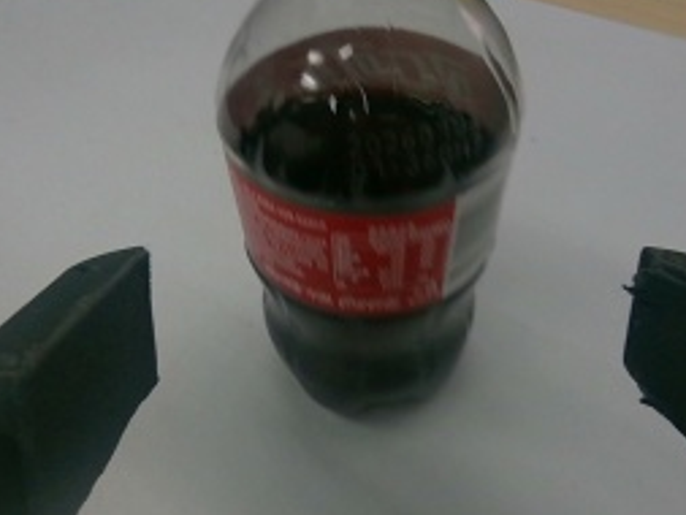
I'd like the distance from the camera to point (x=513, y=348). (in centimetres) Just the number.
19
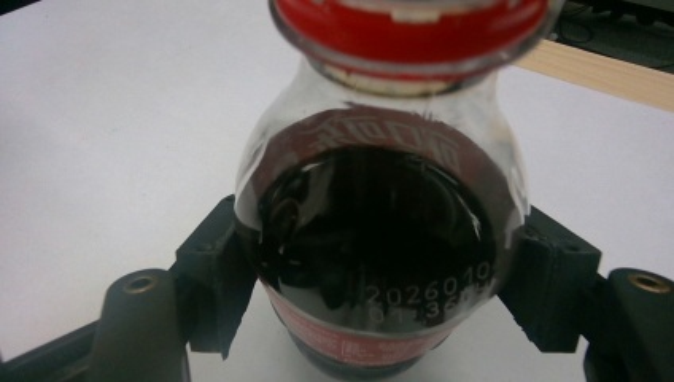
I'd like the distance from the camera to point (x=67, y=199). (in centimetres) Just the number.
21
